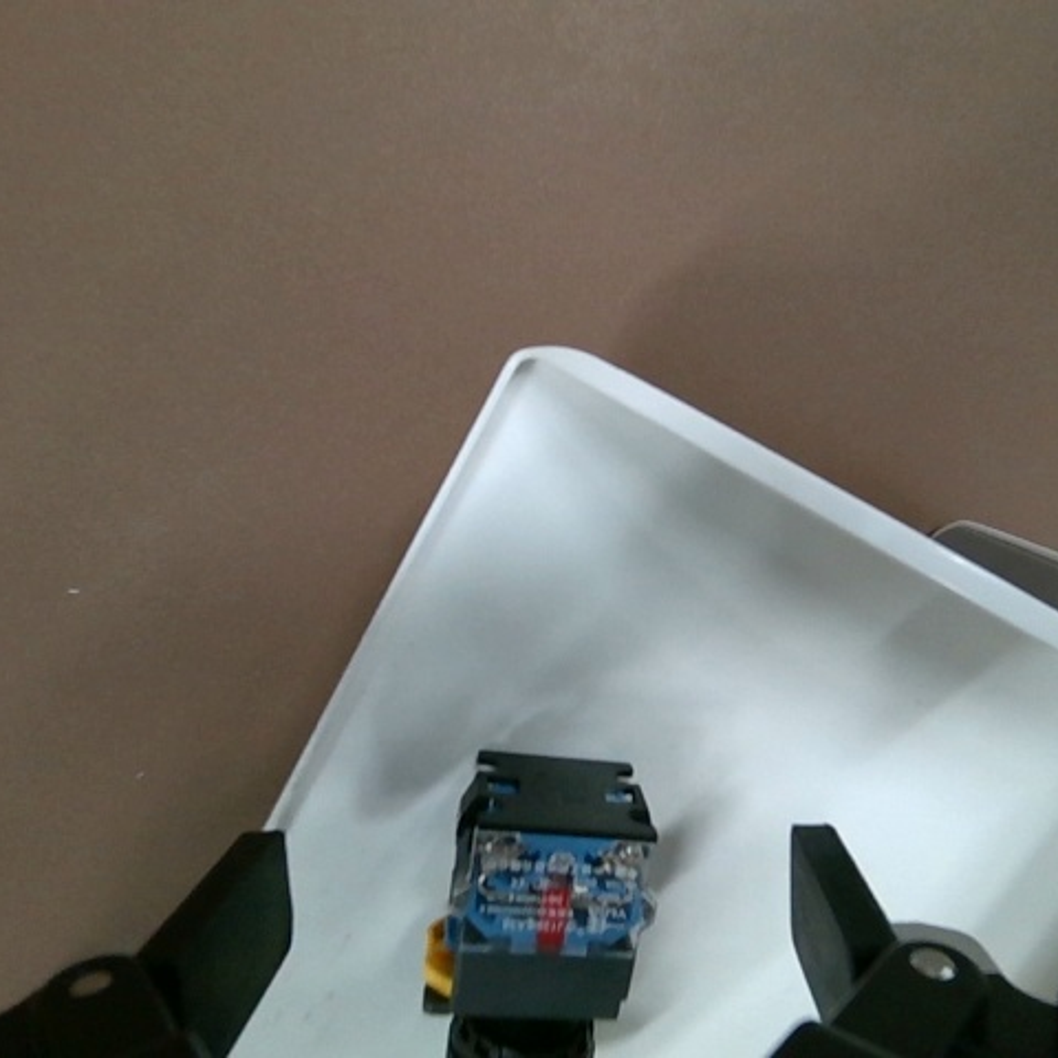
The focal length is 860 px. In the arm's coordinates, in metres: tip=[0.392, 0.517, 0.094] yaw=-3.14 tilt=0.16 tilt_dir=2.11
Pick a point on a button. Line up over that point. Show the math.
Button: at (554, 891)
Going straight down, the gripper lands at: (540, 842)
Error right in the image: about 0.002 m
Error up in the image: about -0.001 m
Image right, in the arm's axes = (cos(yaw), sin(yaw)) = (cos(-3.14), sin(-3.14)) = (-1.000, -0.002)
Image up, in the arm's axes = (-sin(yaw), cos(yaw)) = (0.002, -1.000)
Move = error right * image right + error up * image up = 0.002 * (-1.000, -0.002) + (-0.001) * (0.002, -1.000) = (-0.002, 0.001) m
New position = tip + move = (0.392, 0.517) + (-0.002, 0.001) = (0.390, 0.518) m
Distance to move = sqrt((-0.002)^2 + 0.001^2) = 0.002 m
Lined up before moving (within 0.02 m)? 0.002 < 0.02, so yes
